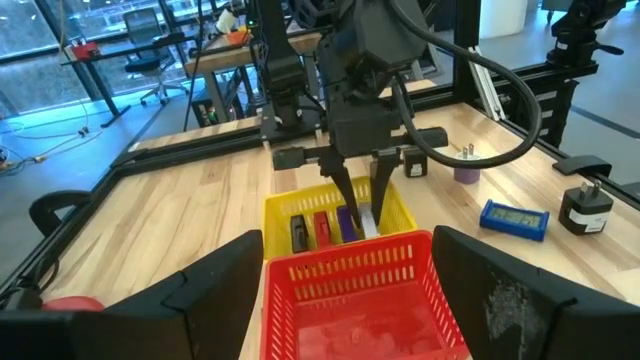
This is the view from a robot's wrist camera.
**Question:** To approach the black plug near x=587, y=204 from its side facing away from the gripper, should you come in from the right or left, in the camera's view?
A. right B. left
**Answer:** A

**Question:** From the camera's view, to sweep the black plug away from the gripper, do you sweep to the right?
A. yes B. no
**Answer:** A

